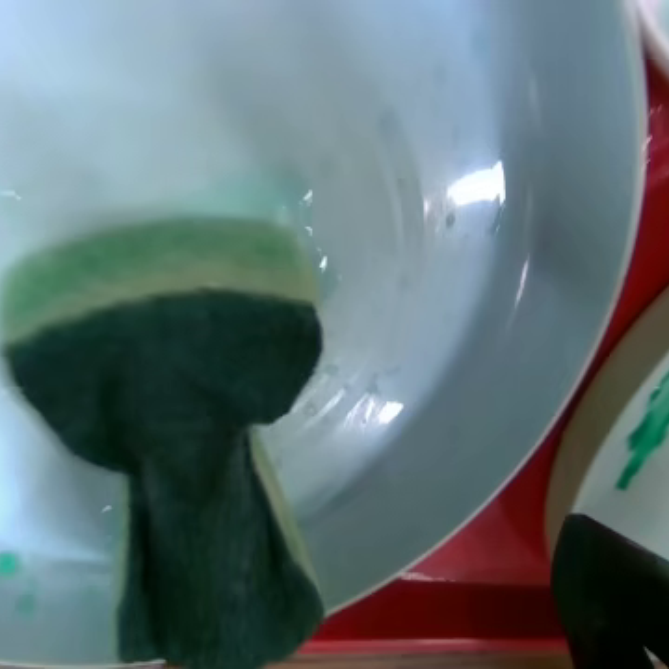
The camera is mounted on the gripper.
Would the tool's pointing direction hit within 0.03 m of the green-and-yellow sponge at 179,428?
yes
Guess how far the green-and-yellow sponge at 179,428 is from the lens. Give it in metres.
0.103 m
